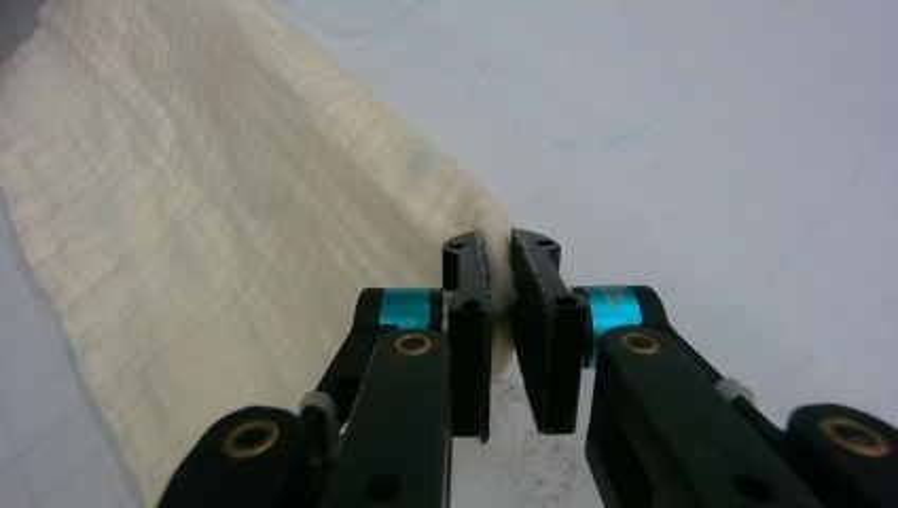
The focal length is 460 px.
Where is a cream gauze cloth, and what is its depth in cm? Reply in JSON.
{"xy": [225, 191], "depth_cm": 20.0}
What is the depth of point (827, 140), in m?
0.180
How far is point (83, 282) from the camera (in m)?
0.191
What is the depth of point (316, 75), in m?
0.200
